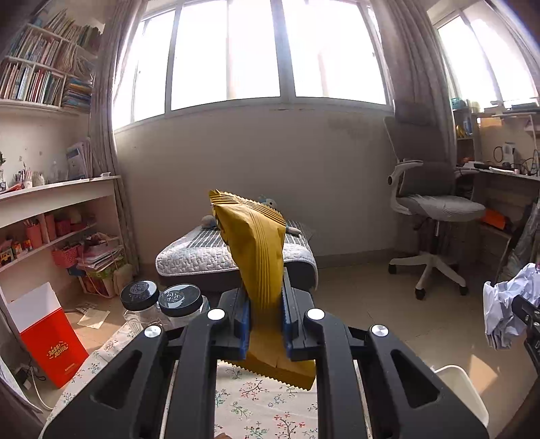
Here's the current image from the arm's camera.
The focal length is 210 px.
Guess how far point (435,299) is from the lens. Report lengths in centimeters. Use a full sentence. The scene depth at point (435,299) is 75.9 centimetres.
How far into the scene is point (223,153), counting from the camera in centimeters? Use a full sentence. The estimated depth of point (223,153) from the camera is 115.5 centimetres.
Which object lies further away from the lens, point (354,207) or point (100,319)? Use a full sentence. Of point (354,207) and point (100,319), the more distant from the viewpoint is point (354,207).
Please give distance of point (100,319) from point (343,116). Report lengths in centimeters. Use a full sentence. Measured point to point, point (100,319) and point (343,116) are 183.3 centimetres apart.
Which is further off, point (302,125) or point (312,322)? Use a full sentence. In terms of distance to the camera, between point (302,125) and point (312,322) the larger belongs to point (302,125).
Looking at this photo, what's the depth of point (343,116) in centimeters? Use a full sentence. Judging by eye, point (343,116) is 110.2 centimetres from the camera.
